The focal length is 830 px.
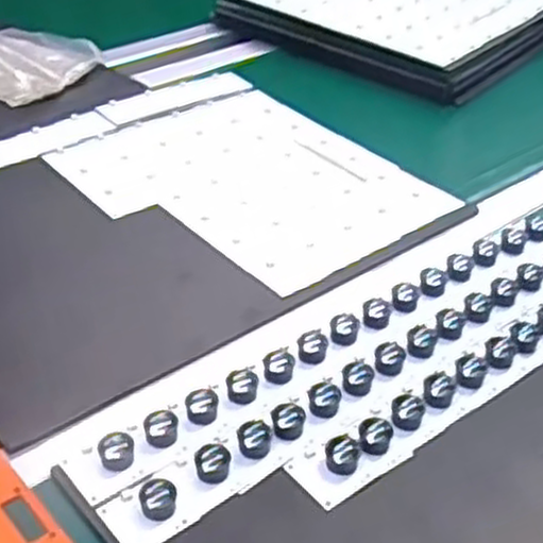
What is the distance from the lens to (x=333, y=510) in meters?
0.499

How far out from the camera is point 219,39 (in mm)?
1078

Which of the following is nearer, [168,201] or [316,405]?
[316,405]

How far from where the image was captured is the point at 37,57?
95.9cm

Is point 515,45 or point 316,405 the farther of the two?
point 515,45

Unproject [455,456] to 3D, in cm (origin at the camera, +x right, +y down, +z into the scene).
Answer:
(12.1, 12.2, 54.1)

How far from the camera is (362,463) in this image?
1.717ft

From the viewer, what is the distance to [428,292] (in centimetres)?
66.9

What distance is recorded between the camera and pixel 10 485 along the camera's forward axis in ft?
1.453

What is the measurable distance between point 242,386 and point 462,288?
217 millimetres

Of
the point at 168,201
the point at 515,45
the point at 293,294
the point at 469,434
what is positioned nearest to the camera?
the point at 469,434

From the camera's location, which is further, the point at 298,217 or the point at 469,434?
the point at 298,217

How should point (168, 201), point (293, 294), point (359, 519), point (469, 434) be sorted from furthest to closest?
point (168, 201) > point (293, 294) > point (469, 434) > point (359, 519)

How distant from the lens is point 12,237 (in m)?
0.720

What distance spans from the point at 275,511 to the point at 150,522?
0.252 ft

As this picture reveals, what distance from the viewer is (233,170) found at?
0.820m

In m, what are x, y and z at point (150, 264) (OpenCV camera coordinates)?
(-0.104, -0.006, 0.709)

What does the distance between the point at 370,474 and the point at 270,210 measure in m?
0.316

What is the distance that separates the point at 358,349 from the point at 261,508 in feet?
0.540

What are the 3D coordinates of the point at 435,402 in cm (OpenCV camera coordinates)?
(11.2, 9.0, 56.6)

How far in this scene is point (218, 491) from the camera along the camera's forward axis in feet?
1.641

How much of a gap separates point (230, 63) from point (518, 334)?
0.588 metres

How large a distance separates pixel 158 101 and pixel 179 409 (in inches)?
18.49
